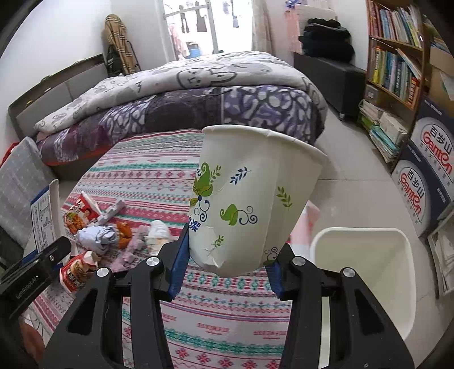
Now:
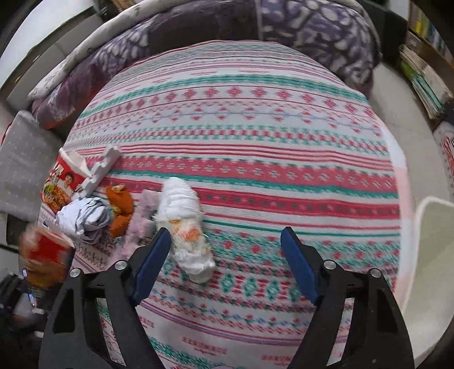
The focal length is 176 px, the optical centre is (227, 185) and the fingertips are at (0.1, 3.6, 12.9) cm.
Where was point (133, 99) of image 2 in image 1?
[134, 170]
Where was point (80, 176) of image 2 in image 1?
[96, 213]
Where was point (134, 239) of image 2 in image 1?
[131, 250]
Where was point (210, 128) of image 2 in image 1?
[178, 196]
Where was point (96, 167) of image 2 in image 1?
[109, 209]
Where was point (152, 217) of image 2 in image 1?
[144, 237]
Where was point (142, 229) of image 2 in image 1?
[136, 244]
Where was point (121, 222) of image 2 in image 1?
[124, 241]
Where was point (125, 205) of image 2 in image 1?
[127, 233]
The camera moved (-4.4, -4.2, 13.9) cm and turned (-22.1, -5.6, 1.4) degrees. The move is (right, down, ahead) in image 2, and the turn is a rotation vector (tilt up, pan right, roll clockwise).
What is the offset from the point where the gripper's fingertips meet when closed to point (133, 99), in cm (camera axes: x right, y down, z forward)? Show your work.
Match in image 1: (134, 170)
Lens distortion: too large to triangulate
Depth by eye ≈ 23.2 cm
Right of the camera ≈ -15.3 cm
Down from the camera ≈ -14.1 cm
Offset = (right, down, depth) - fingertips = (-15.3, -14.1, 23.2) - (0.1, 3.6, 12.9) = (-15.4, -17.7, 10.3) cm
Would closing now pinch that exact spot? no
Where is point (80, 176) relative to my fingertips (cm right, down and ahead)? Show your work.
Match in image 1: (96, 213)
Lens distortion: large, but it mostly cancels out here
Without the rotation = (96, 213) rotated by (22.1, 5.6, -1.4) degrees = (120, 147)
Disparity in x = 120 - 80 = 40 px
Pixels from centre = 120 - 227 = -107 px
Depth = (focal length × move right - pixels from centre × move ahead) / disparity = (176 × (-4.4) - (-107) × 13.9) / 40 = (-774.4 - (-1487.3)) / 40 = 712.9 / 40 = 17.8 cm
Right of the camera ≈ -20.2 cm
Down from the camera ≈ -1.3 cm
Offset = (right, down, depth) - fingertips = (-20.2, -1.3, 17.8) - (0.1, 3.6, 12.9) = (-20.3, -4.9, 4.9) cm
Would closing now pinch that exact spot? no
